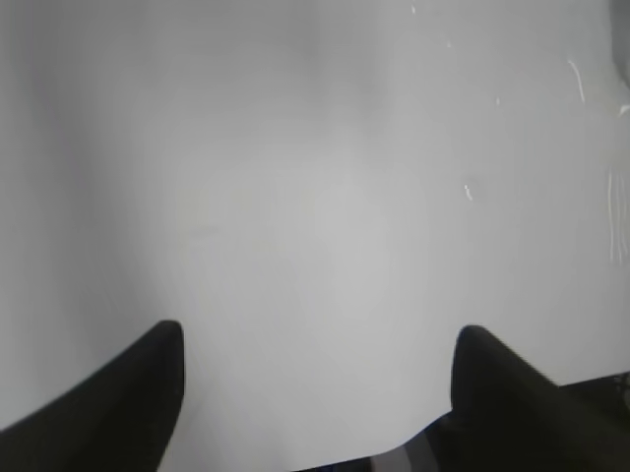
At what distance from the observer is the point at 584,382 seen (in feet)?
0.93

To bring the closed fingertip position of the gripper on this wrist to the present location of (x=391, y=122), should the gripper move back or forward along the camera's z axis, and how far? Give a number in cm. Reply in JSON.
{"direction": "forward", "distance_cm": 13.1}

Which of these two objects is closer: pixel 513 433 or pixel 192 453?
pixel 513 433

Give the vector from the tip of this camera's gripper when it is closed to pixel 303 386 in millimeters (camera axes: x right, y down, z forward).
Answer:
(-11, 71, 184)

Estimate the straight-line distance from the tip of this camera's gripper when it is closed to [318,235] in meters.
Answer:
0.15

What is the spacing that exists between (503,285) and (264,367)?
151mm

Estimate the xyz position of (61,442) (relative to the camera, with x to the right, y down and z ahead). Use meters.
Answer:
(-0.037, 0.031, 0.070)

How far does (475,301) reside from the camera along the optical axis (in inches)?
10.88

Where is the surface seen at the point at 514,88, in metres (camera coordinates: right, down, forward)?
(0.097, -0.067, 0.241)

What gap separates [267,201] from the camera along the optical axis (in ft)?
0.88

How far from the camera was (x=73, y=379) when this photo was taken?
0.32 metres

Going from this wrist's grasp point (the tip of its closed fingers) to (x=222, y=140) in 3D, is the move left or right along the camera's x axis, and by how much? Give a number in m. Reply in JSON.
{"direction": "left", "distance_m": 0.054}

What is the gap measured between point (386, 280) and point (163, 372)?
0.620 feet

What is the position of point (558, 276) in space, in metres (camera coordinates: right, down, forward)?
(0.131, 0.030, 0.266)

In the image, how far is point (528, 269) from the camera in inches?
10.52

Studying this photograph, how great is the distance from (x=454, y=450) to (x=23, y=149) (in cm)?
31.2

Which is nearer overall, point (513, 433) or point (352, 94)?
point (513, 433)

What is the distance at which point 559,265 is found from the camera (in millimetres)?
265

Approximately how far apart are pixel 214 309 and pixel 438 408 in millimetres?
150

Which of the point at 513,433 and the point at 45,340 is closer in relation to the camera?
the point at 513,433

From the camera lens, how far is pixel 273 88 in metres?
0.25

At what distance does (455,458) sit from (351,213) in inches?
6.80

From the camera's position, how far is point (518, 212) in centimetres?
25.9

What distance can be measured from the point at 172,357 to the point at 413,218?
0.18 m

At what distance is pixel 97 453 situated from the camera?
7.5cm
